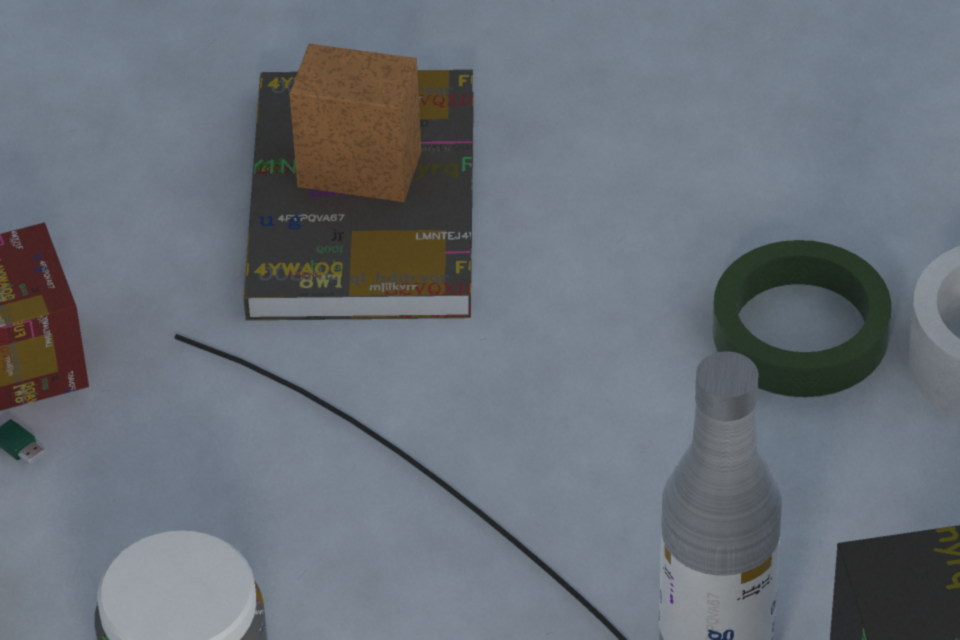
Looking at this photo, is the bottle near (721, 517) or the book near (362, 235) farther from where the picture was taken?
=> Probably the book.
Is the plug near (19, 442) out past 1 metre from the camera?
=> yep
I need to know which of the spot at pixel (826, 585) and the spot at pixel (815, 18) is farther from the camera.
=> The spot at pixel (815, 18) is deeper.
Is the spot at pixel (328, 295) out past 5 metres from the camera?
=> nope
